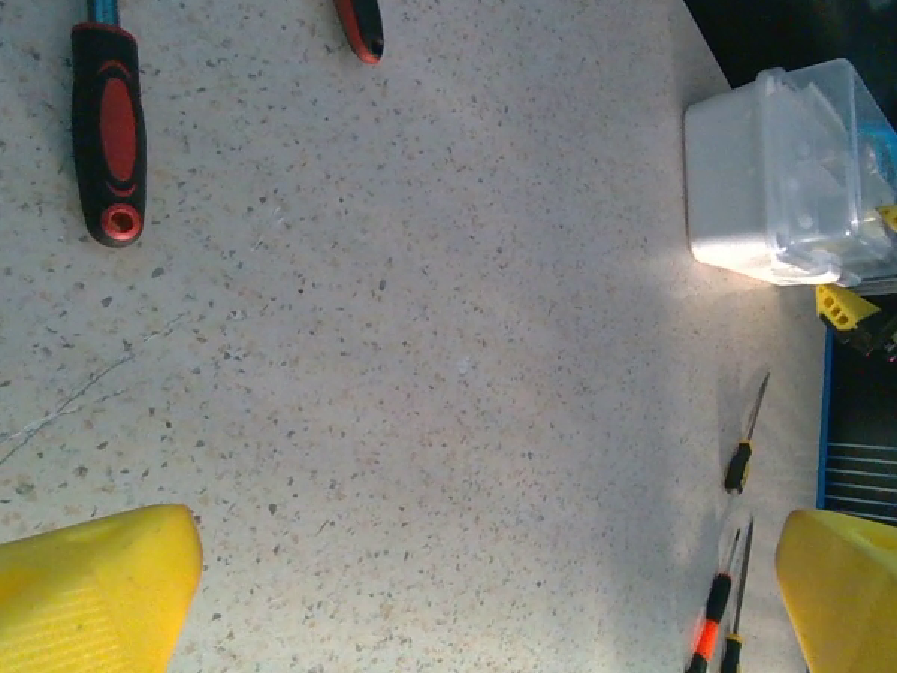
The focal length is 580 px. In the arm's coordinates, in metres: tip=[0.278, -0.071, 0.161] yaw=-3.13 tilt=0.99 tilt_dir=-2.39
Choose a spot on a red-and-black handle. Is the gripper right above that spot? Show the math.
Red-and-black handle: at (108, 109)
Where the gripper would land: (157, 463)
Error right in the picture ≈ -0.028 m
Error up in the picture ≈ 0.108 m
Picture right, in the arm's axes = (cos(yaw), sin(yaw)) = (cos(-3.13), sin(-3.13)) = (-1.000, -0.012)
Picture up, in the arm's axes = (-sin(yaw), cos(yaw)) = (0.012, -1.000)
Move = error right × picture right + error up × picture up = -0.028 × (-1.000, -0.012) + 0.108 × (0.012, -1.000) = (0.029, -0.108) m
Goal = tip + move = (0.278, -0.071) + (0.029, -0.108) = (0.307, -0.179) m
Length of the move = √(0.029² + (-0.108)²) = 0.112 m
Lined up (within 0.02 m)? 0.112 ≥ 0.02, so no
